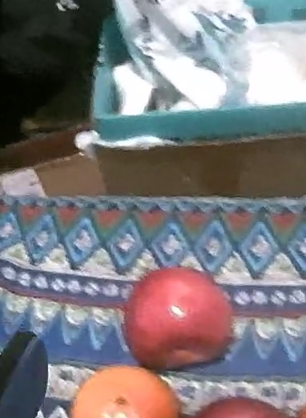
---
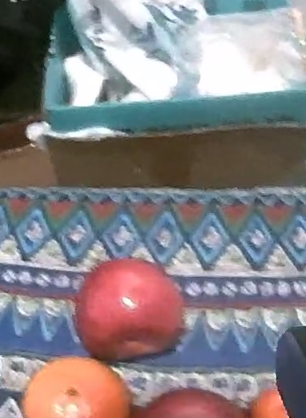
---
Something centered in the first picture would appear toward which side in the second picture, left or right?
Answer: Left.
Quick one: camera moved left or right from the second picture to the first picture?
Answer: Left.
